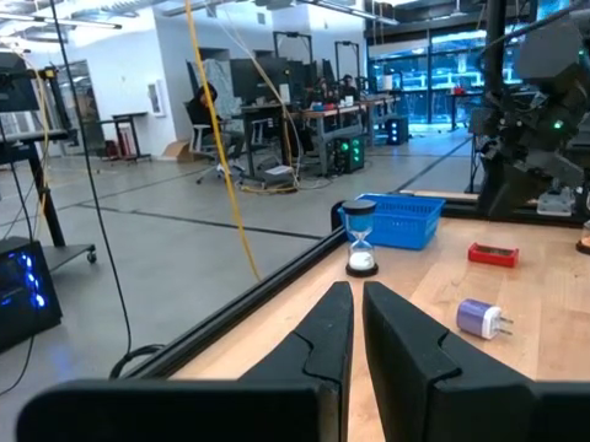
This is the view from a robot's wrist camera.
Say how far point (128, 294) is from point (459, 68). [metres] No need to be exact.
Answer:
Approximately 4.57 m
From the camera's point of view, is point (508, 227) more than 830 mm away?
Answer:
No
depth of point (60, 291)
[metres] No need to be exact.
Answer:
Approximately 2.60 m
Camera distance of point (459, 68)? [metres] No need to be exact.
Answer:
Approximately 4.87 m
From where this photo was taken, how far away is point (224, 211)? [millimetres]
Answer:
Approximately 3790 mm
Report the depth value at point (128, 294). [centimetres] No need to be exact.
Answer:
Approximately 238 cm
